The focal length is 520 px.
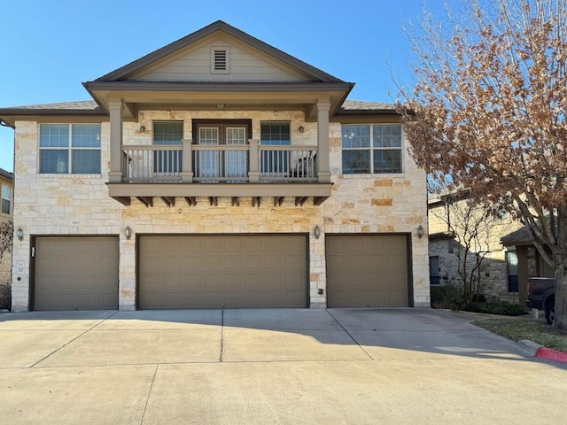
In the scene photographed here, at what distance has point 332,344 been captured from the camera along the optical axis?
9.79m

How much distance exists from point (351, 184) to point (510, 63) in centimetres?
548

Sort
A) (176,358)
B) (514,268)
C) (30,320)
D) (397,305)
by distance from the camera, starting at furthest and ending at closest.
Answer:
1. (514,268)
2. (397,305)
3. (30,320)
4. (176,358)

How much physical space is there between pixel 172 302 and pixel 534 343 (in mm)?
9016

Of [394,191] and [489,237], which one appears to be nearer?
[394,191]

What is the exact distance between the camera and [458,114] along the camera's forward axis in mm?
10508

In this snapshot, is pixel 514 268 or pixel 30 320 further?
pixel 514 268

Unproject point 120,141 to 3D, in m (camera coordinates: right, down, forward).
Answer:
(-4.03, -1.76, 12.87)

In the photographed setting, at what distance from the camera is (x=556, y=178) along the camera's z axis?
10.1 meters

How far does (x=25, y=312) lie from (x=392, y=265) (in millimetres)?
10056

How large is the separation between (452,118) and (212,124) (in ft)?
22.8

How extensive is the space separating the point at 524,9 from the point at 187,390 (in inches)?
378

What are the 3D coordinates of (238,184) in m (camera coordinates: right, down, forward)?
(-1.11, -0.69, 12.89)

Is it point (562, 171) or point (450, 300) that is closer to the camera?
point (562, 171)

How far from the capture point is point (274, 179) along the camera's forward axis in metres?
13.3

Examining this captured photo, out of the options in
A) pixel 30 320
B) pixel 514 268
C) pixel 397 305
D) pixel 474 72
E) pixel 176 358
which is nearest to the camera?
pixel 176 358

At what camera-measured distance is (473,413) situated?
594 centimetres

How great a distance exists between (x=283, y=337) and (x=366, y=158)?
21.1ft

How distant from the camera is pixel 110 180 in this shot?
12.8m

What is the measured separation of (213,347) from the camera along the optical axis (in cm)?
948

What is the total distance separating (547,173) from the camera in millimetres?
10008

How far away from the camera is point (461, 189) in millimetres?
12031

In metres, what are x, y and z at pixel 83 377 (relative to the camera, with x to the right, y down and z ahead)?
(-2.88, 2.38, 7.51)
